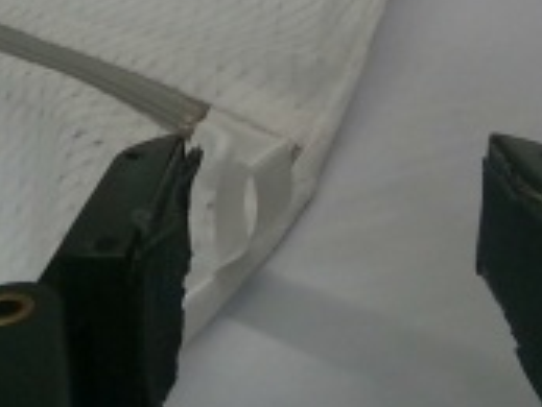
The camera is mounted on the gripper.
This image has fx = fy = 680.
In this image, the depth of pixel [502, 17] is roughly 18 cm.
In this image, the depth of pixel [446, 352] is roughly 14 cm.
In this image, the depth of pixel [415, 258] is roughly 15 cm.
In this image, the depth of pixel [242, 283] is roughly 16 cm.
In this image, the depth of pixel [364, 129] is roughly 17 cm.
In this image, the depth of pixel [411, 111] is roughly 17 cm.
